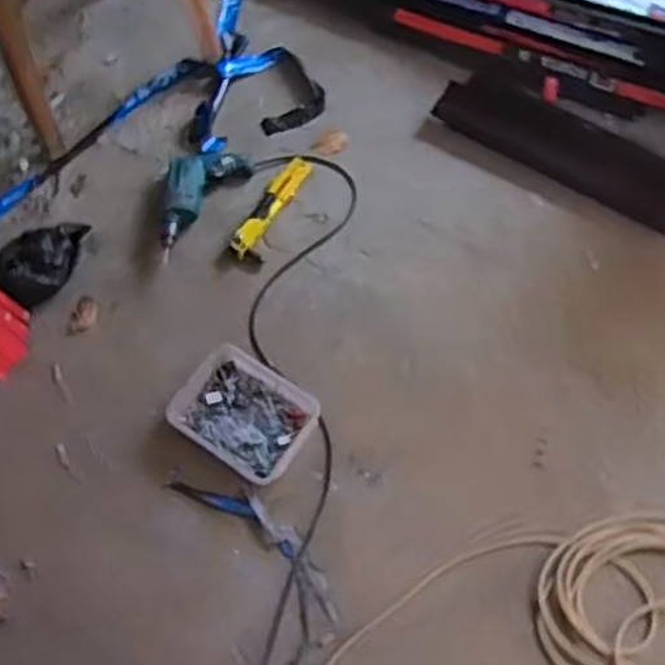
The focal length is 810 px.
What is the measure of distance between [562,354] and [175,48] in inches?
44.35

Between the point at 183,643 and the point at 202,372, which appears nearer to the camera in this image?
the point at 183,643

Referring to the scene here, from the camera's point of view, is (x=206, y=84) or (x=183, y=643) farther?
(x=206, y=84)

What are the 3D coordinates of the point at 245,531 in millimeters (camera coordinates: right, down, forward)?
(-141, 321, 1320)

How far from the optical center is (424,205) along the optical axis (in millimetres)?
1555

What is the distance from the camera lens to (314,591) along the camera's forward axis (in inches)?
50.48

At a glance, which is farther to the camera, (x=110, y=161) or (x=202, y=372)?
(x=110, y=161)

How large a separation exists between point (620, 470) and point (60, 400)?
3.161ft

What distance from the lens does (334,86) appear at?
5.579ft

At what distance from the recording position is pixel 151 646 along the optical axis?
127.0 cm

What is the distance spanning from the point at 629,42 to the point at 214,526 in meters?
1.223

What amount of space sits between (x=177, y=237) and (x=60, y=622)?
699 mm

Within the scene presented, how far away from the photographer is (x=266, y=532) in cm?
131.6

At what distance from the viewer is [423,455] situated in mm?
1374

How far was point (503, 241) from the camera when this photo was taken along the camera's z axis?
1517mm

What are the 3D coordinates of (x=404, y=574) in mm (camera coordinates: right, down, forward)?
(115, 382, 1294)

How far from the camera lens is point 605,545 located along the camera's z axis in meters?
1.288

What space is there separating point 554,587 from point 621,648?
12.3cm

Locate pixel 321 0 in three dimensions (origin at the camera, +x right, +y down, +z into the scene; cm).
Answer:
(-2.5, -75.8, 180.7)

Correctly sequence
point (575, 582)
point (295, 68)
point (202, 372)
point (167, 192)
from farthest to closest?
point (295, 68), point (167, 192), point (202, 372), point (575, 582)

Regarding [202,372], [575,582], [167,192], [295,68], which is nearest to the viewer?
[575,582]

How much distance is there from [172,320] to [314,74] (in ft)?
2.092

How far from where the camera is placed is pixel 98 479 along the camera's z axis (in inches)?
53.62
